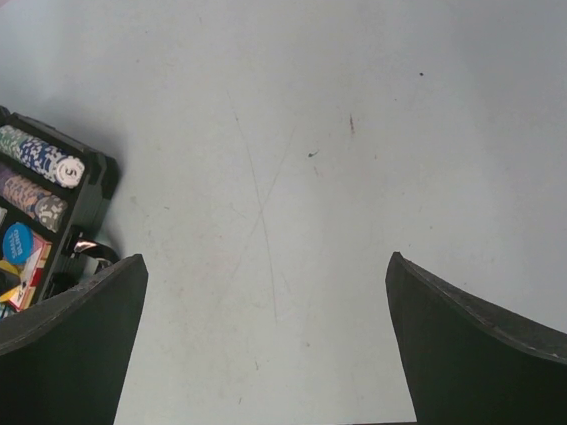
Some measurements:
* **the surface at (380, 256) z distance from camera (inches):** 15.2
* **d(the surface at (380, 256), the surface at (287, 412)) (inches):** 6.7
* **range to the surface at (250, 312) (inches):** 17.1
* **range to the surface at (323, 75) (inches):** 17.3
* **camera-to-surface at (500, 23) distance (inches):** 14.7
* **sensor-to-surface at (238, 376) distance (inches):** 16.8
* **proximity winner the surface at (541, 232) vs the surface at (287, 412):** surface at (541, 232)
